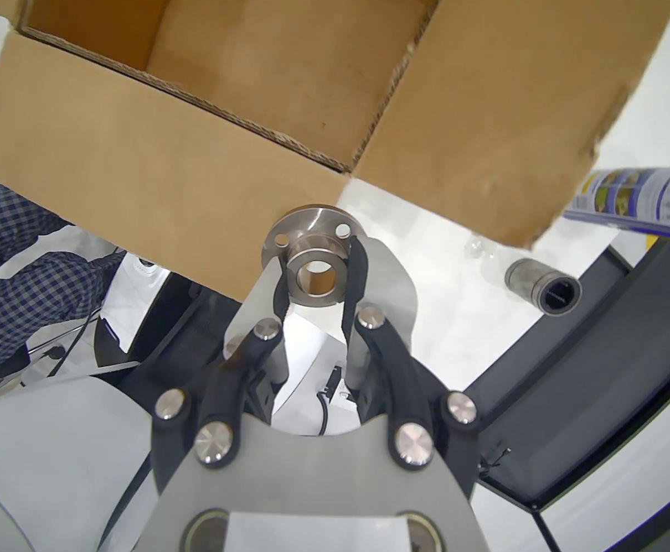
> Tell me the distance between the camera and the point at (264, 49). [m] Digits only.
0.28
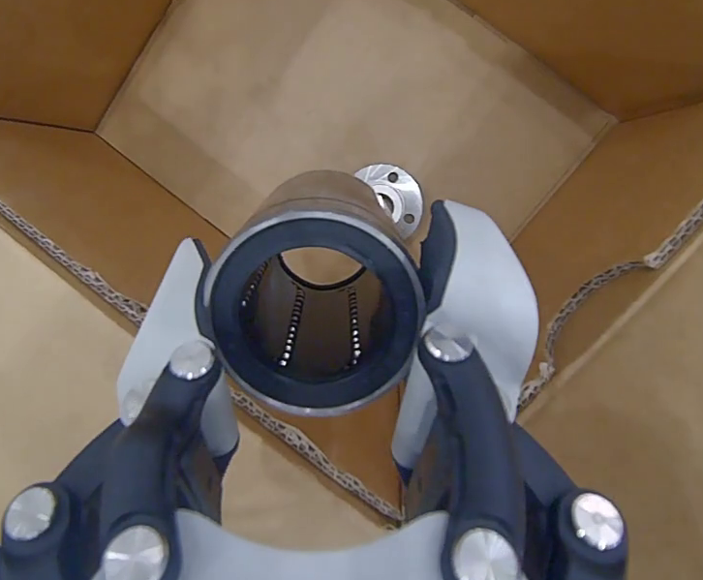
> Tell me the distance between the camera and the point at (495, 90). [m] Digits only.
0.29
